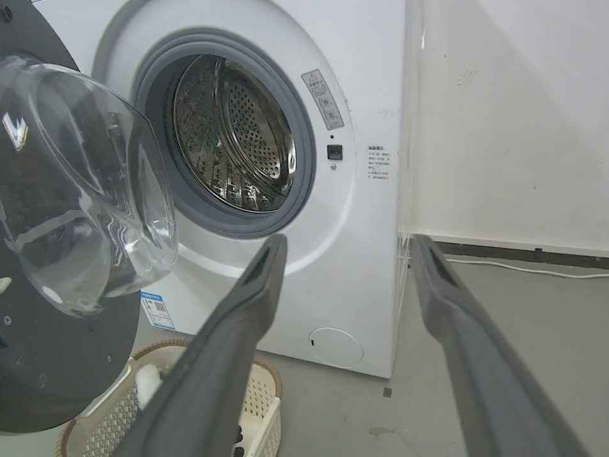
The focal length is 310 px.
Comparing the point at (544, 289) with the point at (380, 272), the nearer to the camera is the point at (380, 272).
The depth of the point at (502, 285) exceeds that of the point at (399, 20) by 50.3 centimeters.
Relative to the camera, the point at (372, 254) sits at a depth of 47.6 centimeters.
